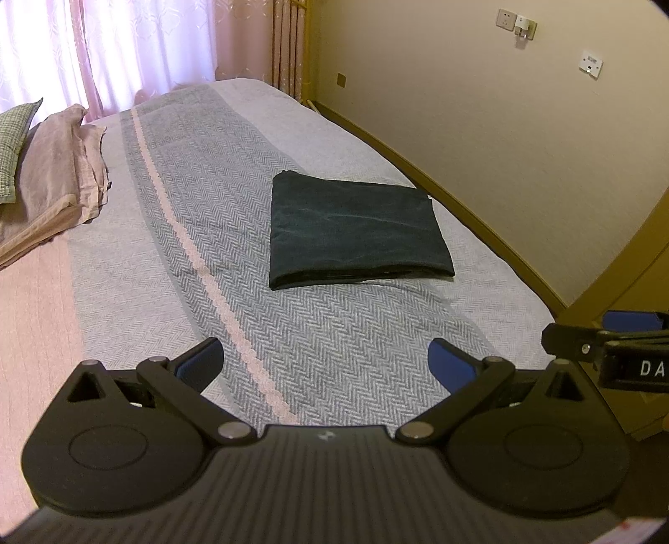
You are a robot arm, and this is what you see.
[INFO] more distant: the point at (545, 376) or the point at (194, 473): the point at (545, 376)
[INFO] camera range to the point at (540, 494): 4 cm
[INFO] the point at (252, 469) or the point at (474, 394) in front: the point at (252, 469)
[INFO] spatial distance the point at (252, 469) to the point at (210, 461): 1 cm
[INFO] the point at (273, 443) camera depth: 6 cm
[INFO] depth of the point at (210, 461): 5 cm
